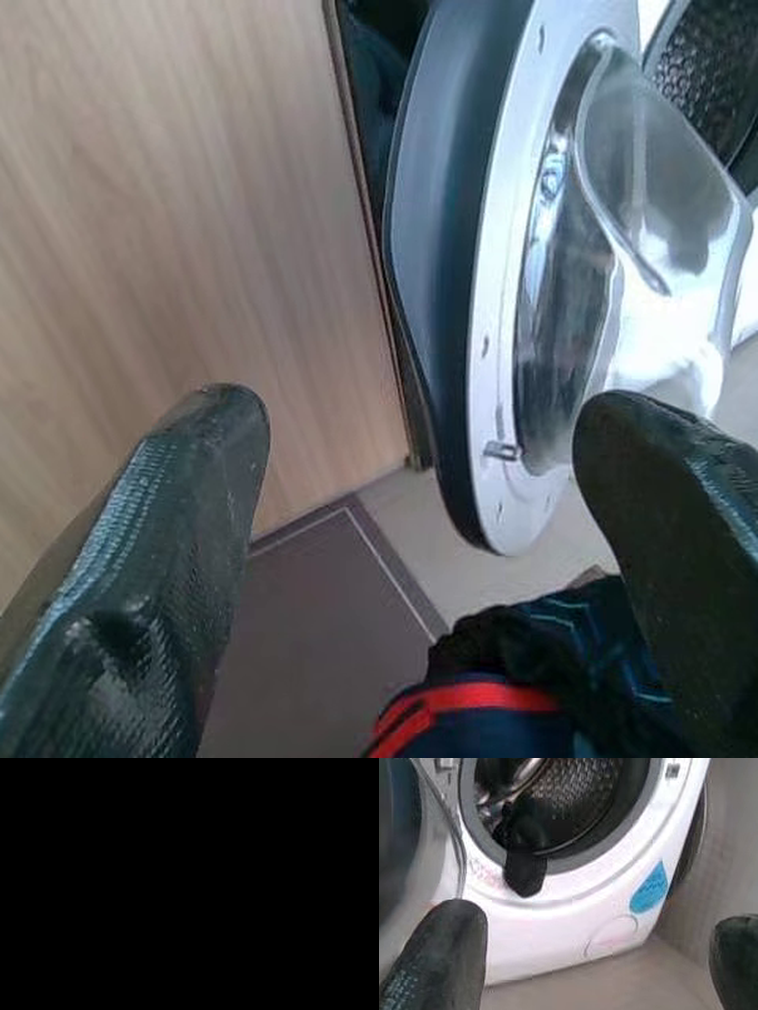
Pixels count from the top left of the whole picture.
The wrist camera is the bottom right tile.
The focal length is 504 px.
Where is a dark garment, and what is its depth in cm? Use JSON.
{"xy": [522, 859], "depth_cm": 82.5}
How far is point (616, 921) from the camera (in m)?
0.998
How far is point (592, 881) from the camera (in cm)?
91.0
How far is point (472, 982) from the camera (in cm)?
8.1
